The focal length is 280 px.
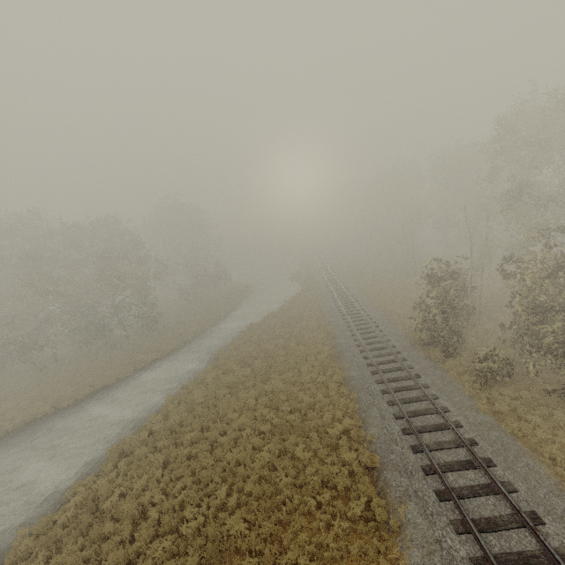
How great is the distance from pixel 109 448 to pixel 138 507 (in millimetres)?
6537

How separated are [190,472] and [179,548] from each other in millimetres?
3102

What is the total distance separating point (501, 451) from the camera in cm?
1077

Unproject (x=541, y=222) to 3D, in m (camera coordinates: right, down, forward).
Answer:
(18.23, -4.25, 19.88)

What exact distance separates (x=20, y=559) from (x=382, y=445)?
14621mm

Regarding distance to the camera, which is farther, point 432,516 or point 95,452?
point 95,452

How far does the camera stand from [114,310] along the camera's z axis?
31.3 m

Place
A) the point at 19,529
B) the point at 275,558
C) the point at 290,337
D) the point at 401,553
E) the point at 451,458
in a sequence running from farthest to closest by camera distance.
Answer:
the point at 290,337, the point at 19,529, the point at 451,458, the point at 275,558, the point at 401,553

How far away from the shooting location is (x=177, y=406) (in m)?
18.4

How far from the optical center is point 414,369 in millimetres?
16781

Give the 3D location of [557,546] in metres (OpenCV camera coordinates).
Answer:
(7.41, 7.10, 7.61)

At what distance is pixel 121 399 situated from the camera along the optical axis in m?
21.5

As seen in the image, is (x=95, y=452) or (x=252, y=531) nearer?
(x=252, y=531)

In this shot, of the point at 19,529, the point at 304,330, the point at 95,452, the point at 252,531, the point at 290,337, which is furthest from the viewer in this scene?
the point at 304,330

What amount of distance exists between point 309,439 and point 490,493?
7.08m

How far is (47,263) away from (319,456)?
32275 mm

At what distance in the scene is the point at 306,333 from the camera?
87.0 ft

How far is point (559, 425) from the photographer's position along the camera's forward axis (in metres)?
11.9

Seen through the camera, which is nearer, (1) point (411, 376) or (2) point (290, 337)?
(1) point (411, 376)

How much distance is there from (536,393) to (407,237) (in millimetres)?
27321
